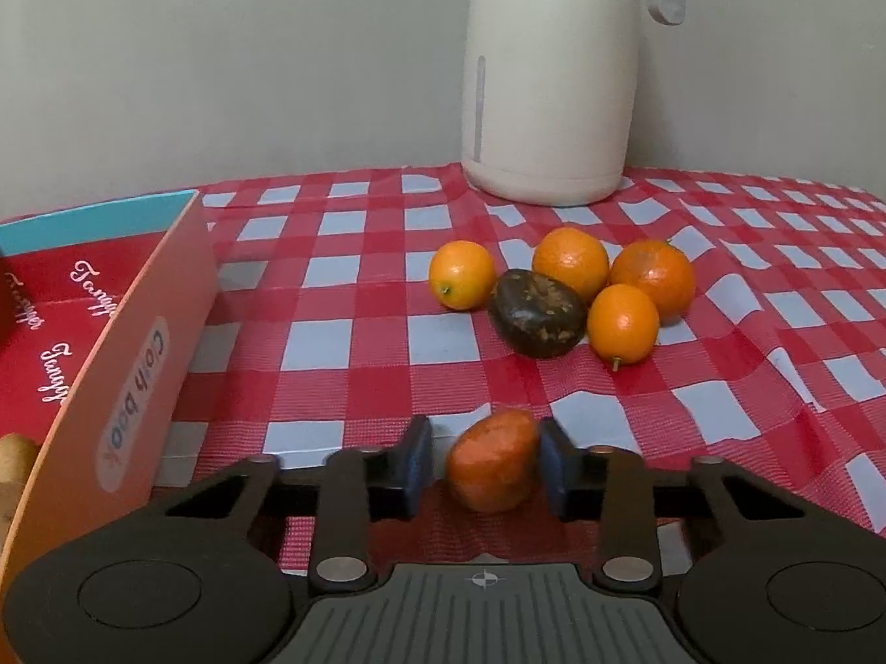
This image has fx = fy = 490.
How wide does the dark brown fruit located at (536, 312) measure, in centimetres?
4.3 cm or so.

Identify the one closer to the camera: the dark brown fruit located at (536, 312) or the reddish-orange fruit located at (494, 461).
It's the reddish-orange fruit.

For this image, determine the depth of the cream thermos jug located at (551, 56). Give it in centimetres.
Roughly 27.8 cm from the viewpoint.

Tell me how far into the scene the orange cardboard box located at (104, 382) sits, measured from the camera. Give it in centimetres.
Estimated at 11.2 cm.

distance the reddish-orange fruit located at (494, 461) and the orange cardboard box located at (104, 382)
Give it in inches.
Approximately 4.7 in.

